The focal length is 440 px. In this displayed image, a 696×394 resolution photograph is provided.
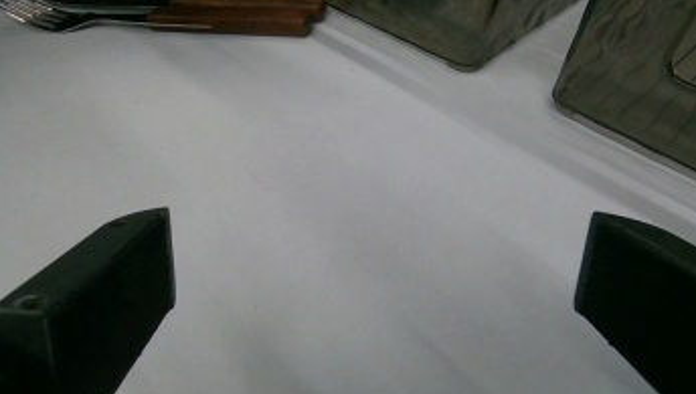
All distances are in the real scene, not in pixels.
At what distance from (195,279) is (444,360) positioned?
84mm

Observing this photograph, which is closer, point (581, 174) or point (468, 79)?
point (581, 174)

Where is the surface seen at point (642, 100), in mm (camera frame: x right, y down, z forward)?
(110, -36, 168)

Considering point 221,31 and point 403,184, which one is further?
point 221,31

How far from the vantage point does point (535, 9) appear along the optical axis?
0.742 feet

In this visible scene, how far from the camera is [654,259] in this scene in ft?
0.24

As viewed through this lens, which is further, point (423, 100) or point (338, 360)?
point (423, 100)

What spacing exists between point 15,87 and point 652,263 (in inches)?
11.14

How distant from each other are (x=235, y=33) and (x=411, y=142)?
132 mm

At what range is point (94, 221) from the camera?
0.17 meters

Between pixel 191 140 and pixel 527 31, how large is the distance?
17.9 cm

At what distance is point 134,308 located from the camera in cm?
6.9

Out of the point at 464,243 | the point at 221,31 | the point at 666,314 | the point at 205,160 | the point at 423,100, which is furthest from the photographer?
the point at 221,31

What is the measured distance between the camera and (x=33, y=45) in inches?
10.00

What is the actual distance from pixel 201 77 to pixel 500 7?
14.9 cm

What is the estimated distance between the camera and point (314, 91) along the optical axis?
8.38 inches

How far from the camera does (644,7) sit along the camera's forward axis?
0.15 m

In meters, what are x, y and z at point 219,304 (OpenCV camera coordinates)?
(-0.042, 0.035, 0.142)

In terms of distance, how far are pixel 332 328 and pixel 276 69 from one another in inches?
5.63

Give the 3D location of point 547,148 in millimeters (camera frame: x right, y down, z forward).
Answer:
(82, -20, 183)

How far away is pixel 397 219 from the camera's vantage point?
0.532 feet

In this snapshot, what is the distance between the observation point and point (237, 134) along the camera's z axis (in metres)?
0.20

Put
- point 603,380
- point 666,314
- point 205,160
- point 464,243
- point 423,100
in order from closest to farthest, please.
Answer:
point 666,314
point 603,380
point 464,243
point 205,160
point 423,100
